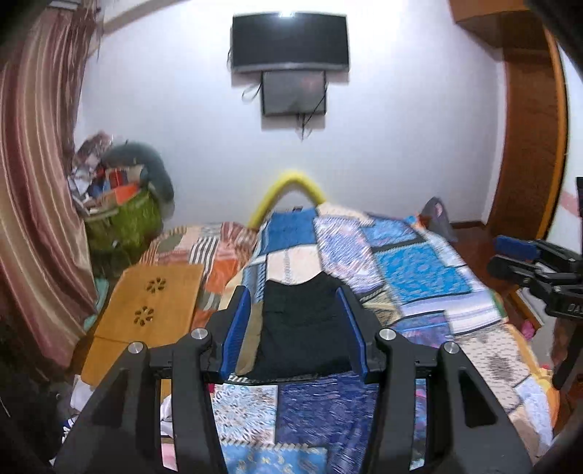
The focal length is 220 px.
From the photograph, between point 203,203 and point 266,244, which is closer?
point 266,244

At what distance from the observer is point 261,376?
37.4 centimetres

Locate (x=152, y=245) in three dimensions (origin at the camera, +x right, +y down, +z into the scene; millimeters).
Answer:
(-670, 51, 927)

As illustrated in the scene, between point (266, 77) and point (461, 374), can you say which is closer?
point (461, 374)

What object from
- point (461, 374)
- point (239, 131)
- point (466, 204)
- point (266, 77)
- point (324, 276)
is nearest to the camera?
point (461, 374)

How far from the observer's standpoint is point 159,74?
3.371ft

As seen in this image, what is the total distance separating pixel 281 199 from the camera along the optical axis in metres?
1.578

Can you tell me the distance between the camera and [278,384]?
0.363m

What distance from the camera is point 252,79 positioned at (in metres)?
1.156

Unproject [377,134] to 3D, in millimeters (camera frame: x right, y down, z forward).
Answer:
(598, -712, 1391)

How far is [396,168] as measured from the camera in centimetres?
152.9

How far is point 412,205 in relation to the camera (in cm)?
170.2

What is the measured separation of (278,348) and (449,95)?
80.45 inches

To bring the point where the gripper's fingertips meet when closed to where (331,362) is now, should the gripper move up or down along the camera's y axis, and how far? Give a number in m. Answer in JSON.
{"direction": "down", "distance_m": 0.198}

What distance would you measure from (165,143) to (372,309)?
1.560 metres

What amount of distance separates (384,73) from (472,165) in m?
1.213

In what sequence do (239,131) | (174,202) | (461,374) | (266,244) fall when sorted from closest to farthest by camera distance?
(461,374) < (266,244) < (239,131) < (174,202)

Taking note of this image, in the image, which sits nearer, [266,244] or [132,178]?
[266,244]

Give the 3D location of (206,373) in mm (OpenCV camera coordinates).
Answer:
(-30, 48, 63)

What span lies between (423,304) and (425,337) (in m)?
0.092

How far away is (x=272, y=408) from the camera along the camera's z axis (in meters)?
0.308

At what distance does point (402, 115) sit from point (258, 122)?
1023 mm

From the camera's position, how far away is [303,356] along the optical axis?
368mm

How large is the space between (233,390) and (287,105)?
1.384 meters

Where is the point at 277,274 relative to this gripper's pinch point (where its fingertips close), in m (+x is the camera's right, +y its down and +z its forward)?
(-0.045, 0.081, 0.522)

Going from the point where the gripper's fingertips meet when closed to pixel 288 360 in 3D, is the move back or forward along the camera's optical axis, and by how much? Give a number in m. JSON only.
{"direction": "forward", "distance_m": 0.234}

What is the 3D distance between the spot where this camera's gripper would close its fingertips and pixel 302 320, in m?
0.328
